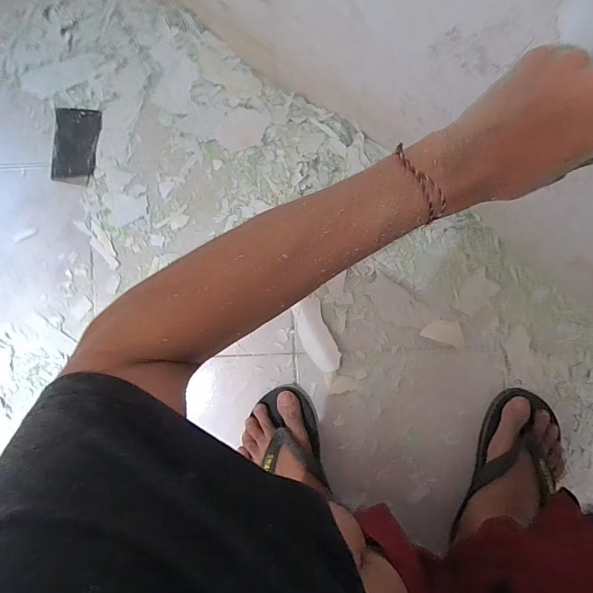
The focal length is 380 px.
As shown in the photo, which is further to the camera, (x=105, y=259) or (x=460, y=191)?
(x=105, y=259)

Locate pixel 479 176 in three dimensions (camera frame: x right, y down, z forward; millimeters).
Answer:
(112, -73, 230)

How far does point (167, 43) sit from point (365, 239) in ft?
1.715

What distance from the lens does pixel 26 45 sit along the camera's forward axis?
1.862ft

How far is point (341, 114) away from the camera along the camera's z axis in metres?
0.520

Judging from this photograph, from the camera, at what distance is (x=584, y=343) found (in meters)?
0.538

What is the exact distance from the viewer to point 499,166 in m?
0.225

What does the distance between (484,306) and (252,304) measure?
1.467ft

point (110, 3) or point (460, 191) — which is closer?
point (460, 191)

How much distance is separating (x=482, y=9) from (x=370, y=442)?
49.7cm

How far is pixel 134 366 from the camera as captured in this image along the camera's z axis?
0.189 meters

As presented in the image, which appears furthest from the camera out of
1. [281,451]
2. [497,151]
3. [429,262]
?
[429,262]

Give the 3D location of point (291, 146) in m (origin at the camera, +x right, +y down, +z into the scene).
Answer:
(-0.007, -0.218, 0.548)

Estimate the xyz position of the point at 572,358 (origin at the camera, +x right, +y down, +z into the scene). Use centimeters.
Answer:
(39.4, 8.8, 53.9)

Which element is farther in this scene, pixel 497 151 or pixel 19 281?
pixel 19 281

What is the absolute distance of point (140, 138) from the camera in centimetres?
56.7

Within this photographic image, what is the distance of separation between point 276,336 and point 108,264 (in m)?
0.275

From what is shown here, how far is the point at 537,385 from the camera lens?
535 millimetres

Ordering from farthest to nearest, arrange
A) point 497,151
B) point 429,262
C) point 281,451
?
point 429,262 → point 281,451 → point 497,151

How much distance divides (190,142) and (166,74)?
0.339 feet

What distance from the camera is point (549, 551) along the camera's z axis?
13.09 inches

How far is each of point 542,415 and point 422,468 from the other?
0.176m

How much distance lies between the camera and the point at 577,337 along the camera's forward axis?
539 mm
